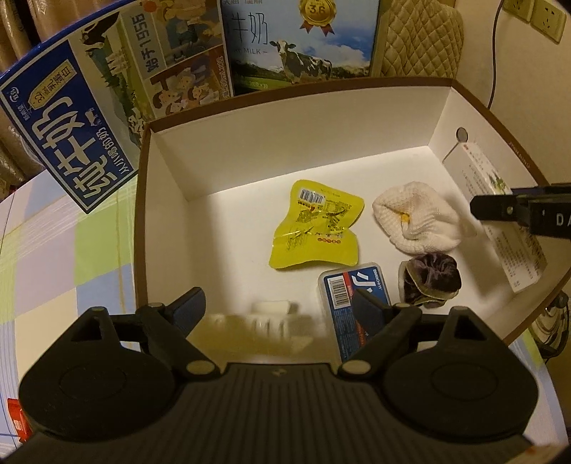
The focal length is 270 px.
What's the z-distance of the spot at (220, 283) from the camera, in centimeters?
Depth: 24.8 cm.
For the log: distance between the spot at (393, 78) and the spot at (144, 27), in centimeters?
The distance is about 27.3 cm.
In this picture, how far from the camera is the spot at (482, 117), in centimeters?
Somewhere near 21.4 cm.
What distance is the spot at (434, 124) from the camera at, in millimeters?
Somewhere near 295 mm.
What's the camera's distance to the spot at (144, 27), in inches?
Roughly 7.9 in.
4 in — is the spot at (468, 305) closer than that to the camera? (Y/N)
N
